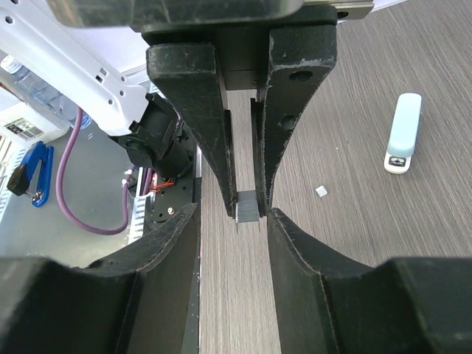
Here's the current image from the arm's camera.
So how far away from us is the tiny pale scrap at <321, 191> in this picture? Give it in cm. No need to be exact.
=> 39 cm.
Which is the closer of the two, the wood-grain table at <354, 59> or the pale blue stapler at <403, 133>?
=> The pale blue stapler.
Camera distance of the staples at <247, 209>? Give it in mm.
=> 165 mm.
